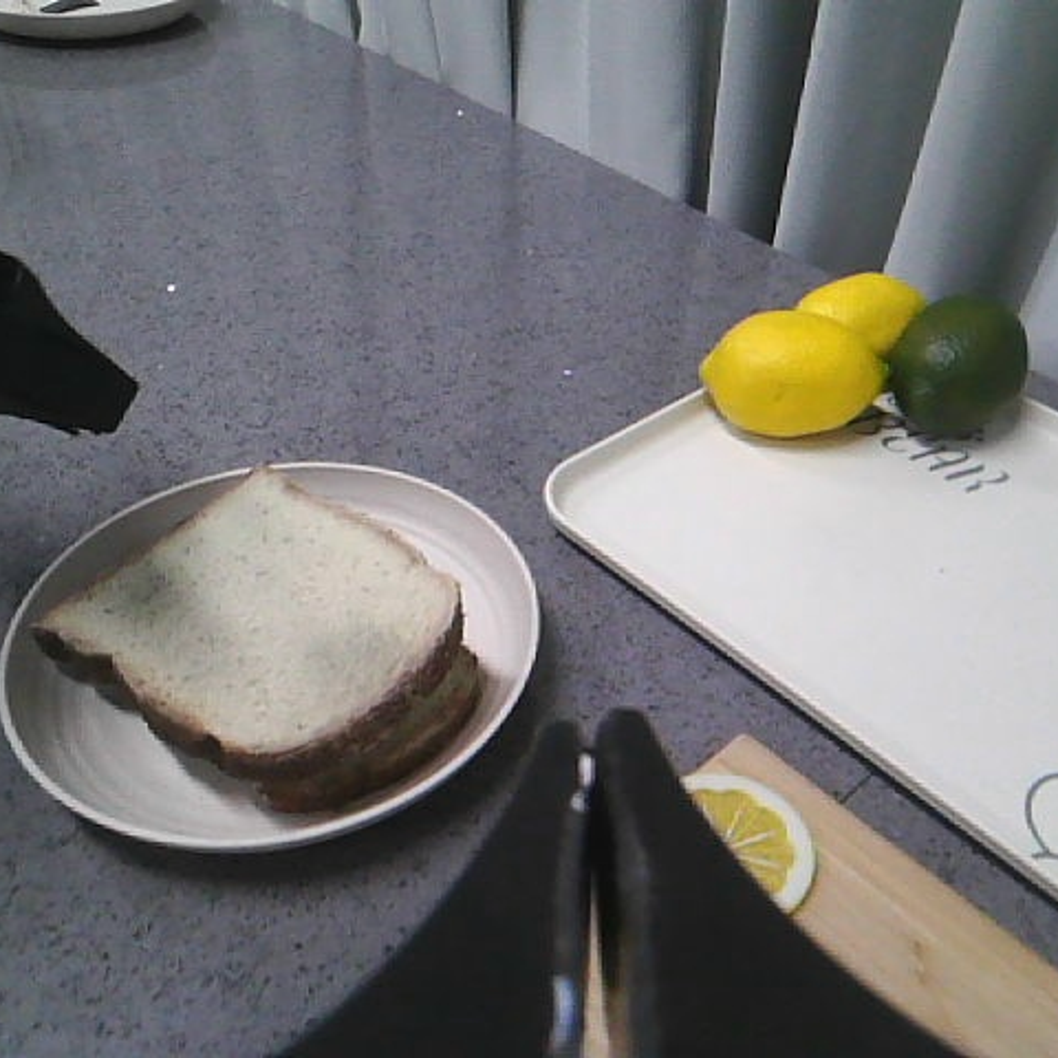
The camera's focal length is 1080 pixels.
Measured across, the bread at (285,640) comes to 141 millimeters.
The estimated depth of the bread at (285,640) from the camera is 388 millimeters.
